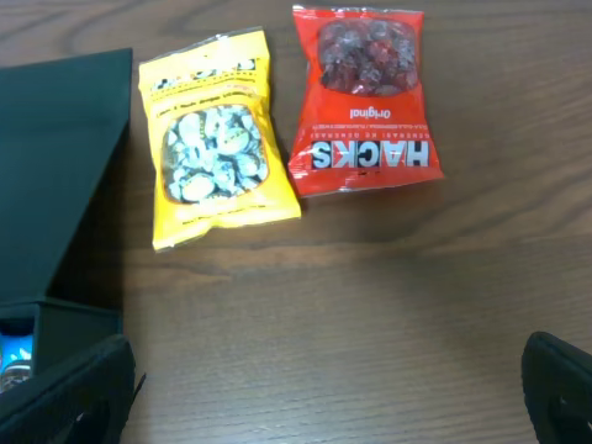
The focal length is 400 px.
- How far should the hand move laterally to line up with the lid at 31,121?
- Left by 26.2 centimeters.
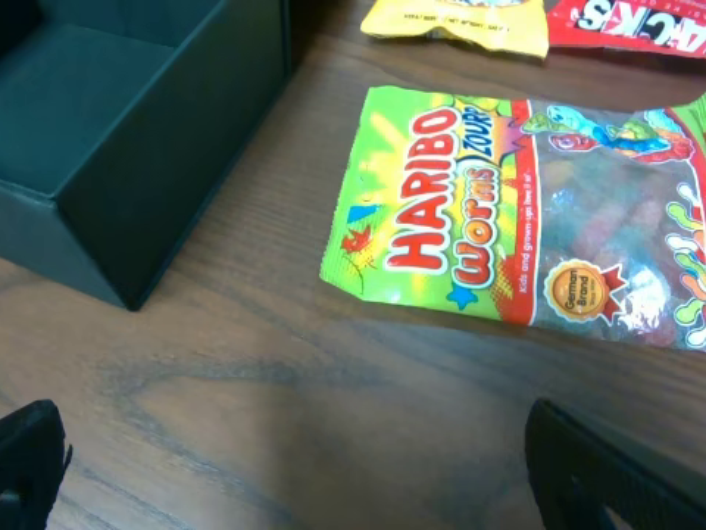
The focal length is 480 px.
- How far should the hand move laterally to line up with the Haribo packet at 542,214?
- Right by 11.1 centimeters.
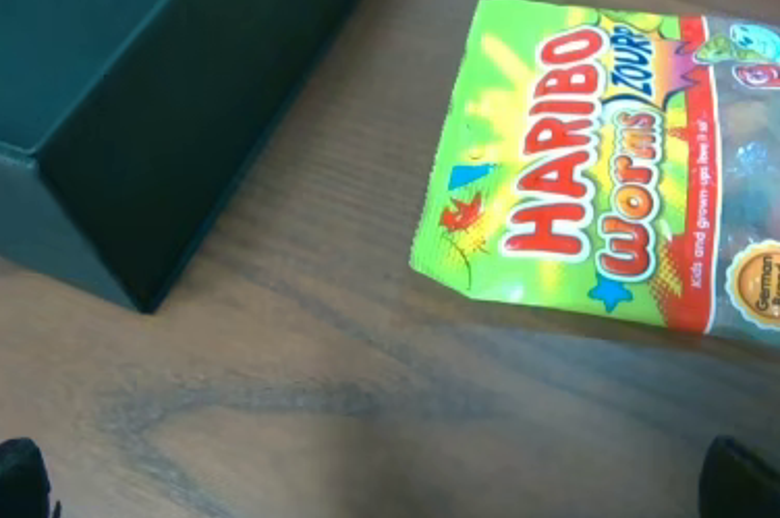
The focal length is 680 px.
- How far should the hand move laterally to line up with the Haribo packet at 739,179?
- Right by 11.6 centimeters.
